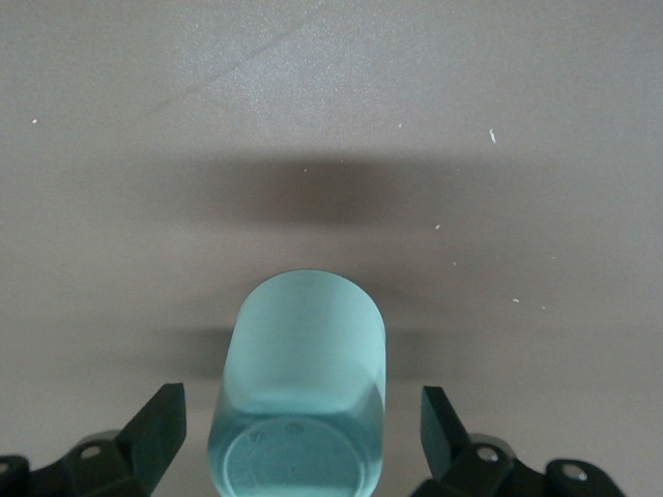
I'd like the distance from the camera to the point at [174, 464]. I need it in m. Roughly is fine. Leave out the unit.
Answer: 0.23
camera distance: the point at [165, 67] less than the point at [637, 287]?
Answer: yep
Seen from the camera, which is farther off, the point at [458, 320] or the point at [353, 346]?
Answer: point at [458, 320]
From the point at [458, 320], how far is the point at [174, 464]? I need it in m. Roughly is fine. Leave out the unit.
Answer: 0.18
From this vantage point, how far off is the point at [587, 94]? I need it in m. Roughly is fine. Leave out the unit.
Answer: 0.17
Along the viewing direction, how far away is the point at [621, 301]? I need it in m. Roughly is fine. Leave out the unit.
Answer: 0.20
